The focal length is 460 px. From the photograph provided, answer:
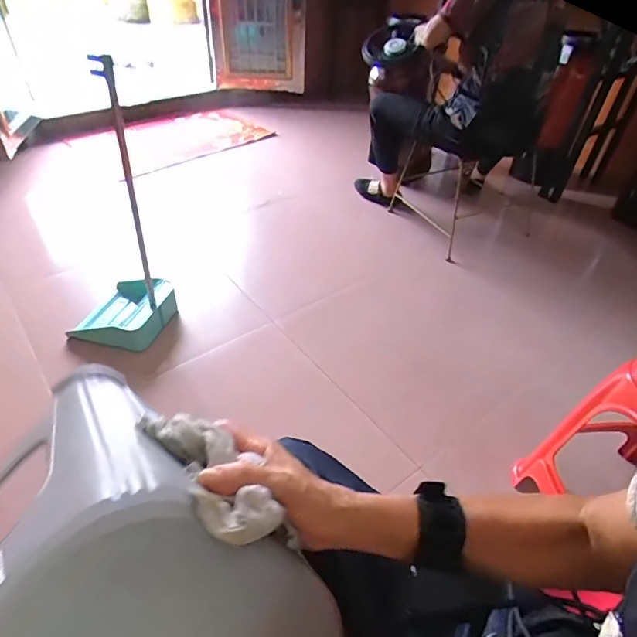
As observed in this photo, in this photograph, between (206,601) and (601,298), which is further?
(601,298)

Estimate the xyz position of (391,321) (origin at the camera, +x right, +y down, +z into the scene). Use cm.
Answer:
(24.1, 0.9, 150.5)

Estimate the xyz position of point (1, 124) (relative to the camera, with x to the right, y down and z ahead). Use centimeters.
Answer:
(-110.1, -67.2, 158.1)

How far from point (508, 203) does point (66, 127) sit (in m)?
1.791

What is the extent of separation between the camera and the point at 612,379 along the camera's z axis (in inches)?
28.52

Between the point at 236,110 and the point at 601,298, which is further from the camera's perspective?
the point at 236,110

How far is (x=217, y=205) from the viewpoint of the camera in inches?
75.32

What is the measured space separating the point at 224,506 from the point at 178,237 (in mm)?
1843

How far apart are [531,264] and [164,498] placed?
1.342 m

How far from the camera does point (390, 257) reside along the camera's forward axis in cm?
150.3

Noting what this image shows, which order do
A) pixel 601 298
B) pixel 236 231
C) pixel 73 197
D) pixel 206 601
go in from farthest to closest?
pixel 236 231 → pixel 73 197 → pixel 601 298 → pixel 206 601

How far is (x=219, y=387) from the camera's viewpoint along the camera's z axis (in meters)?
1.156

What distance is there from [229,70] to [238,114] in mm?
350

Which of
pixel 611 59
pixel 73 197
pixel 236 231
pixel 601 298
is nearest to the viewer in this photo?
pixel 611 59

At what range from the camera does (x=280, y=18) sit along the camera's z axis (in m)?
2.054

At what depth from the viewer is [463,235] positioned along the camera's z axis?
1.400 metres

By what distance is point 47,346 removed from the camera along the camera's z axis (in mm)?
1176

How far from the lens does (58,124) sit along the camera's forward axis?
192.4 cm

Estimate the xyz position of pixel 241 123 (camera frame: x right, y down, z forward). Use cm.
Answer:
(-34.3, -87.0, 203.3)

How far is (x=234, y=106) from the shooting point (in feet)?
6.627

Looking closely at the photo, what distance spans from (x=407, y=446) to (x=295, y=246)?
3.553 ft

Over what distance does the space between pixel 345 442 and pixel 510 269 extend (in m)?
0.753

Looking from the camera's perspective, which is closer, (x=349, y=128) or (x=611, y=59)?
(x=611, y=59)
